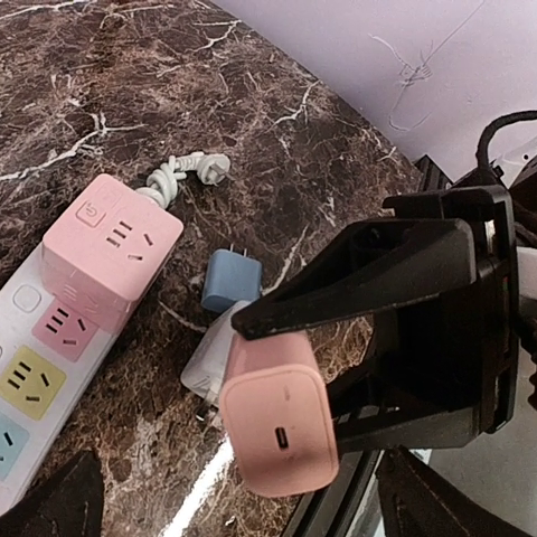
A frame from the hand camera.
Operator: Of the statements the pink plug @ [281, 425] is nearer or the white plug @ [207, 364] is nearer, regarding closeness to the lens, which one holds?
Robot: The pink plug is nearer
Operator: If the white plug @ [207, 364] and the pink plug @ [281, 425] swapped places, would the white plug @ [207, 364] end up closer to the camera than it is now?
Robot: Yes
Operator: Suppose the image is mirrored top-to-bottom; is the pink cube @ [112, 252] then positioned lower in it than the power strip?
Robot: Yes
Operator: Sweeping the pink cube @ [112, 252] closer to the power strip: fingers go on which side of the pink cube @ [112, 252], left or right, in the camera view?
Robot: Right
Operator: Drag the power strip horizontally toward the nearest side edge of the frame. Which of its sides is at the back, right or left?
Robot: Right
Operator: After a horizontal flip of the image, would the pink cube @ [112, 252] sit on the left side of the small blue plug @ [231, 281]?
Robot: No
